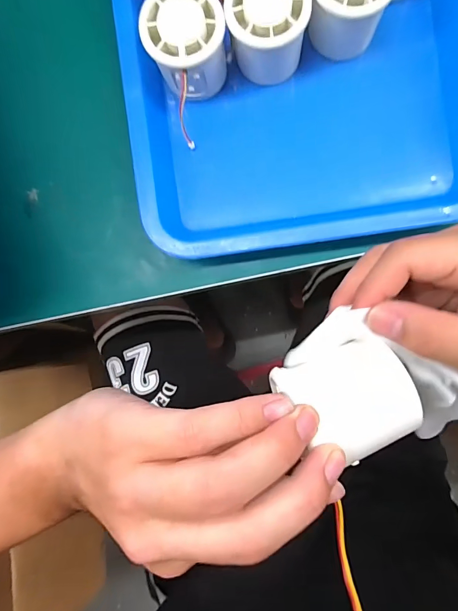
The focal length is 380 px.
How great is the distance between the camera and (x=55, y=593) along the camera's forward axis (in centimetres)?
72.5

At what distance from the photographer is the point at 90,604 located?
0.775 metres

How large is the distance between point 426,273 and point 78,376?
2.449ft

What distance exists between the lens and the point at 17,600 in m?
0.674

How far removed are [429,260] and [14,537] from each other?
0.807ft

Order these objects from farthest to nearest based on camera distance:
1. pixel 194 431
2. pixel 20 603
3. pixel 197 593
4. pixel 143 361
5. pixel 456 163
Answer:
1. pixel 20 603
2. pixel 143 361
3. pixel 197 593
4. pixel 456 163
5. pixel 194 431

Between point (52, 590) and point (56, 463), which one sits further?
point (52, 590)

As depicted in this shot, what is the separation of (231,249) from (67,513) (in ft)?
0.614

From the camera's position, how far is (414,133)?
0.291 meters

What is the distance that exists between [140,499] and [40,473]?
0.261ft

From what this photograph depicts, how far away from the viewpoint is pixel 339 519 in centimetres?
18.2

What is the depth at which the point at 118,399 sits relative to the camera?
177 millimetres

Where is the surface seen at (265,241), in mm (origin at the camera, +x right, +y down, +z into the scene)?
(27, -47, 275)

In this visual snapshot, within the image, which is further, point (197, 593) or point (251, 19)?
point (197, 593)

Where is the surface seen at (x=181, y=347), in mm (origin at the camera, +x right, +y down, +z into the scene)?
(-68, 60, 556)

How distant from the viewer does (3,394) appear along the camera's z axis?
682 mm

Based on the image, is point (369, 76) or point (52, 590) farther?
point (52, 590)

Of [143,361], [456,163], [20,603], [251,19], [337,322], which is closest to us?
[337,322]

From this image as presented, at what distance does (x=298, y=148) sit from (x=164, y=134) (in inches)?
4.45

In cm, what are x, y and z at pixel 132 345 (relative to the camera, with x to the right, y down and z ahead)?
(-13.2, 5.4, 53.4)

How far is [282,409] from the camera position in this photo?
0.156m

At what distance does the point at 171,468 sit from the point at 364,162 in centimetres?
27.8

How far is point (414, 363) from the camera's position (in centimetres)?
18.1
